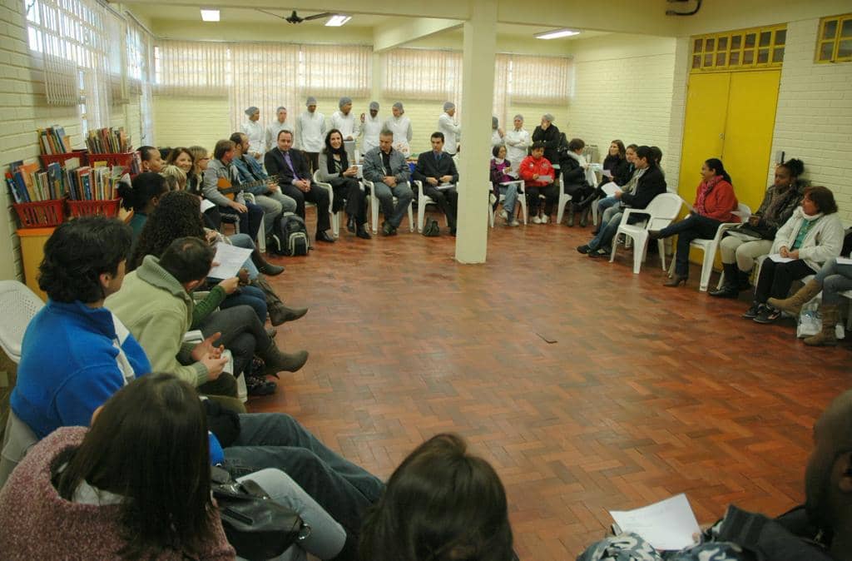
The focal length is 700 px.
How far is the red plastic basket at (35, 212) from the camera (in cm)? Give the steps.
Opposite edges: (15, 215), (65, 212)
Actual span: about 31.7 cm
Apparent span = sqrt((65 - 15)^2 + (215 - 212)^2) = 50 px
Depth = focal length * actual span / apparent span = 700 * 31.7 / 50 = 443.8 cm
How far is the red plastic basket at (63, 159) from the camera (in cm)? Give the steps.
Opposite edges: (39, 159), (88, 157)
Actual span: about 33.8 cm
Apparent span = sqrt((88 - 39)^2 + (159 - 157)^2) = 49 px
Depth = focal length * actual span / apparent span = 700 * 33.8 / 49 = 482.9 cm
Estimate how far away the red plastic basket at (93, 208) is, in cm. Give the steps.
Opposite edges: (67, 208), (120, 208)
Actual span: about 35.0 cm
Apparent span = 120 - 67 = 53 px
Depth = focal length * actual span / apparent span = 700 * 35.0 / 53 = 462.3 cm
